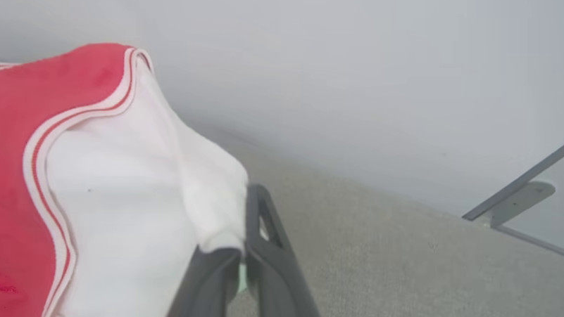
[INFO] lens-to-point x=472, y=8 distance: 36.4 cm.
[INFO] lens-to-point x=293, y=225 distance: 37.6 cm.
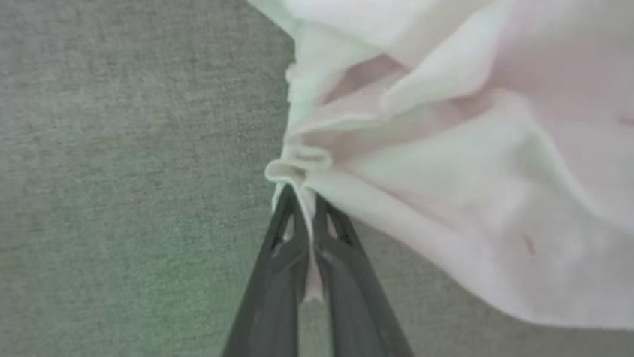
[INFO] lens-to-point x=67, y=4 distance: 10.2 cm.
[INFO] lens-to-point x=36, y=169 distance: 11.0 cm.
